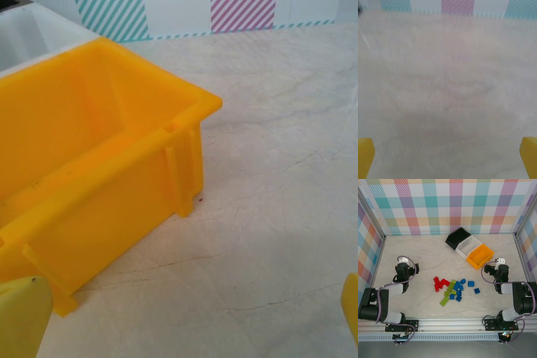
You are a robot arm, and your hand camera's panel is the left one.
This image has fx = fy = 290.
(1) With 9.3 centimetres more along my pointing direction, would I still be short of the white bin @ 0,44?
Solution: yep
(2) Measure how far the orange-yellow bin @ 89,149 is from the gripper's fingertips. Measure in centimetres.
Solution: 18.8
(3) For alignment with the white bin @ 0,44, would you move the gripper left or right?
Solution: left
